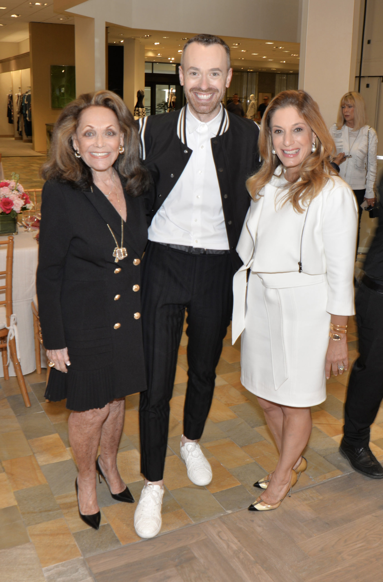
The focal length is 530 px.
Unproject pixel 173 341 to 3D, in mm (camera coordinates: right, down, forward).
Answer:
(-79, 221, 2314)

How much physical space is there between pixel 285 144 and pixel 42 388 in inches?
99.3

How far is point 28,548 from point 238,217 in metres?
1.67

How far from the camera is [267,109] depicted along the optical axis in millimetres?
2043

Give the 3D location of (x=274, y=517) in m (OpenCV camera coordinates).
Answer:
(0.38, 1.04, 2.43)

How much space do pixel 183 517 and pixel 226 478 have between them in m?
0.38

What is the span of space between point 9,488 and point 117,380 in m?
1.00

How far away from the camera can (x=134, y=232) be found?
210 centimetres

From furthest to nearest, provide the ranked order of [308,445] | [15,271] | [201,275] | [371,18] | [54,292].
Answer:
1. [371,18]
2. [15,271]
3. [308,445]
4. [201,275]
5. [54,292]

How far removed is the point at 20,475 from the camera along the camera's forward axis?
2740 millimetres

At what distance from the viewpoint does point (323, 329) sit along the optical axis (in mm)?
2129

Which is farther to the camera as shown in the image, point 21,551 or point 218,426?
point 218,426

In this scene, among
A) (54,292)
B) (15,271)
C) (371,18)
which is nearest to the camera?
(54,292)

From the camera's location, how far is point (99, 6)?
1059cm

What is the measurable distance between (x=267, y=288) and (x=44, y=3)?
14.1 meters

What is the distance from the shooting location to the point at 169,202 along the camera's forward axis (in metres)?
2.27

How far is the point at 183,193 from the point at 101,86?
9.38 metres

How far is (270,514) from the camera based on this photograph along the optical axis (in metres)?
2.45

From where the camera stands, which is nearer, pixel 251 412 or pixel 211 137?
pixel 211 137

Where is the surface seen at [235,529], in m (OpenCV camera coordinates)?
(0.20, 1.06, 2.35)

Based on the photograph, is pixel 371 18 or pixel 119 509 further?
pixel 371 18

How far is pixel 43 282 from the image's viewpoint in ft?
6.33

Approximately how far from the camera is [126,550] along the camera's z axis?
2227 millimetres
